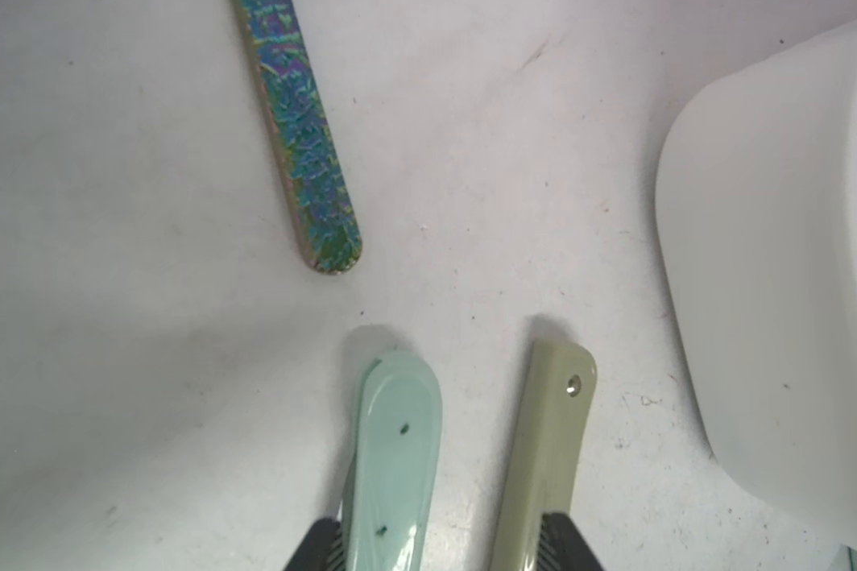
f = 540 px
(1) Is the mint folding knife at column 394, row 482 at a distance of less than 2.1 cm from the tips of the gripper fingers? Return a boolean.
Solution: false
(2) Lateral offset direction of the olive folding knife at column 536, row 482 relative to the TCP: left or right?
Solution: right
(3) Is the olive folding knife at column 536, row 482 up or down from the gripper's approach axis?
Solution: down
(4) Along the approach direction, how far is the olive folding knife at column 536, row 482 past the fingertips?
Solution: 4 cm
